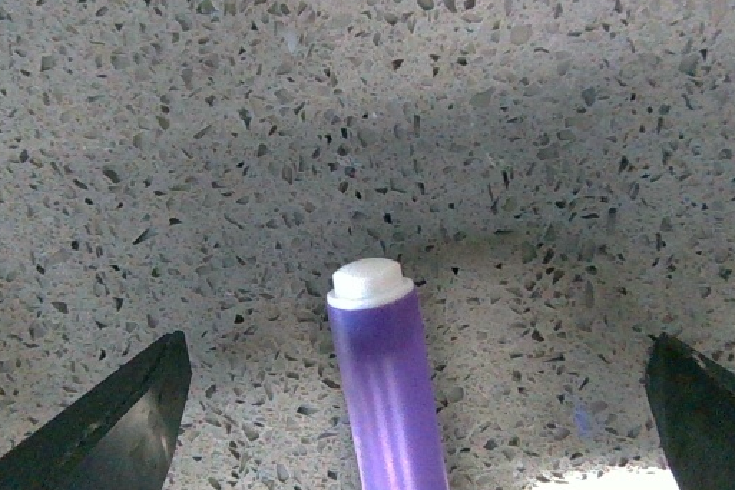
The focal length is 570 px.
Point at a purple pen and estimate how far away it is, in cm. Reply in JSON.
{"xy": [373, 307], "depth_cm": 9.5}
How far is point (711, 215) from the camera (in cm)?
10.1
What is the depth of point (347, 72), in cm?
10.1
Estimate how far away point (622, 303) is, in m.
0.10
